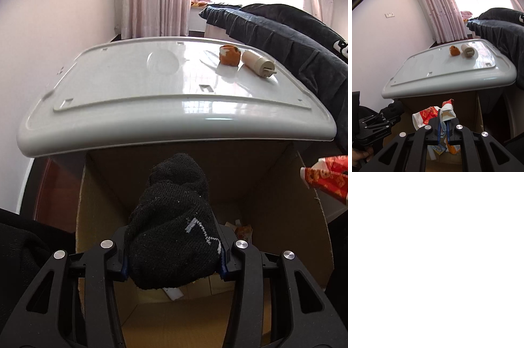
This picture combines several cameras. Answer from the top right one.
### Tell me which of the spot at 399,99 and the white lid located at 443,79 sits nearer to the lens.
The white lid located at 443,79, by the look of it.

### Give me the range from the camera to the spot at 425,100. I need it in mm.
Its depth is about 325 millimetres.

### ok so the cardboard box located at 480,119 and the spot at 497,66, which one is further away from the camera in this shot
The spot at 497,66 lies farther out.

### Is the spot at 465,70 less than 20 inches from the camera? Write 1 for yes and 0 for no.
1

